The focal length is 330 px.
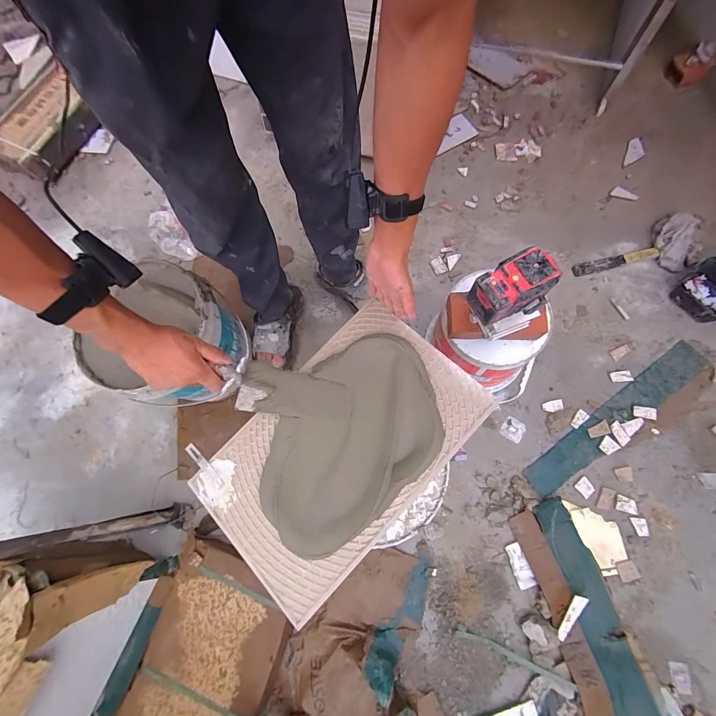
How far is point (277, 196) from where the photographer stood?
48.29 inches

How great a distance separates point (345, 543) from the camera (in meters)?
0.525

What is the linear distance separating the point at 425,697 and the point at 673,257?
153.5 cm

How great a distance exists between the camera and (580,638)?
796mm

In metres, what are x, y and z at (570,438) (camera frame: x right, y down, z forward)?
(0.603, 0.230, 0.948)

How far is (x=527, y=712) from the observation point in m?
0.753

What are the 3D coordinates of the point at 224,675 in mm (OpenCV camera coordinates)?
(-309, 737, 773)

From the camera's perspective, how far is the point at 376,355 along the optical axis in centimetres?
59.8

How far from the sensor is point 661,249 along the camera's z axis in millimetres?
1164

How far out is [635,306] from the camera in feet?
3.692

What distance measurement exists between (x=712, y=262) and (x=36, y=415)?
237.7cm

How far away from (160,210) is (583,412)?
1596 millimetres

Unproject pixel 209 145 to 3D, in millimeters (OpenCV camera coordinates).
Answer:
(-219, -313, 491)

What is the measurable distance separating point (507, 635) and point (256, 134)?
1792mm

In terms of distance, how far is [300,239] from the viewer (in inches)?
46.54

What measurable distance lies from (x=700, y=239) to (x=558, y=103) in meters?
0.734

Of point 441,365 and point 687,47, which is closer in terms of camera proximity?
point 441,365

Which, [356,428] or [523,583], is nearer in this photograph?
[356,428]

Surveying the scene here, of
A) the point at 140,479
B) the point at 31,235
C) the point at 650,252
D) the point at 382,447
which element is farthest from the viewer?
the point at 650,252

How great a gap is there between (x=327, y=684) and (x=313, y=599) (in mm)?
497

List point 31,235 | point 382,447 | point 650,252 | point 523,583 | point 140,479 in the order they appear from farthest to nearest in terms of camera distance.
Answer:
point 650,252 → point 140,479 → point 523,583 → point 382,447 → point 31,235

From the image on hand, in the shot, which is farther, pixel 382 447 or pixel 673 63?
pixel 673 63

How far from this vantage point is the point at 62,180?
135.5 cm
